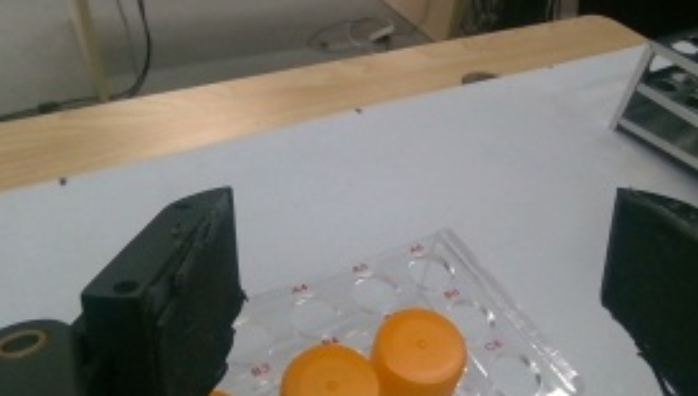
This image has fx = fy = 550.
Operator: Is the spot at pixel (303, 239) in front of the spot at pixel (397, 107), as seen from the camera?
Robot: yep
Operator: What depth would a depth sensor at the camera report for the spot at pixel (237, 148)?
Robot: 36.0 cm
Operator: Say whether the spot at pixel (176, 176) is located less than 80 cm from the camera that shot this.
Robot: yep
